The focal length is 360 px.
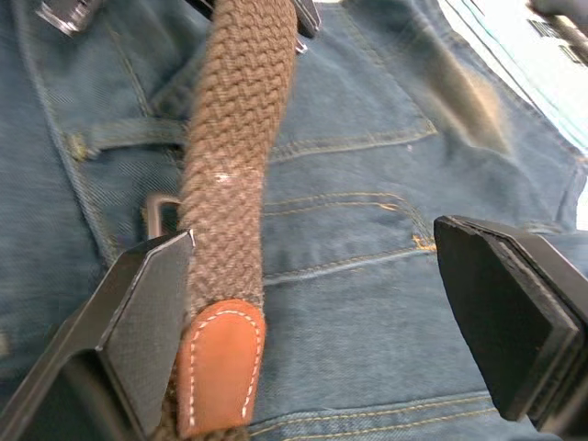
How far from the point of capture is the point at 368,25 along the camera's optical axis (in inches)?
12.77

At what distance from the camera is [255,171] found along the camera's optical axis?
13.3cm

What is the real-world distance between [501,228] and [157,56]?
198mm

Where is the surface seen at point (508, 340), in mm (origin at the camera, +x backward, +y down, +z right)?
(-69, 25, 42)

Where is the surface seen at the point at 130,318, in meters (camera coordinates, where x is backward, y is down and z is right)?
(-0.065, 0.019, -0.030)

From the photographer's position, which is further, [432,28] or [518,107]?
[518,107]

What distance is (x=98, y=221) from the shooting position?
15.2cm

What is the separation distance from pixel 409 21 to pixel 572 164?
232 millimetres

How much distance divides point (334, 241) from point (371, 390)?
0.254 ft

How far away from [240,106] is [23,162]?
10.4 cm

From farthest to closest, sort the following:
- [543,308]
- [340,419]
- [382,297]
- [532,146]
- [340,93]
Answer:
[532,146] > [340,93] > [382,297] > [340,419] > [543,308]

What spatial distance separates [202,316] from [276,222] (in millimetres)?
97

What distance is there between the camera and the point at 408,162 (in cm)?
26.6

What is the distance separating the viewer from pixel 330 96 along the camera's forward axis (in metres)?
0.27

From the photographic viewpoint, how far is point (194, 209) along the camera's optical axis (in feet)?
0.37

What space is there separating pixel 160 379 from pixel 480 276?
7.3 centimetres

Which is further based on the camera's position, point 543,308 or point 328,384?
point 328,384

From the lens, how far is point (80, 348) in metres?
0.06

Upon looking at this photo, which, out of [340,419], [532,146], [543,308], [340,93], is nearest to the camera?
[543,308]

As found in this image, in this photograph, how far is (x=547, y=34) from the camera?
0.47 m

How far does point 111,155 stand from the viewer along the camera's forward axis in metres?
0.17

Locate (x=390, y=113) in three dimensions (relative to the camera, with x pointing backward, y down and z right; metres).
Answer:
(-0.287, -0.080, 0.077)

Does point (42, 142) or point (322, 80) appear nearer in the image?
point (42, 142)
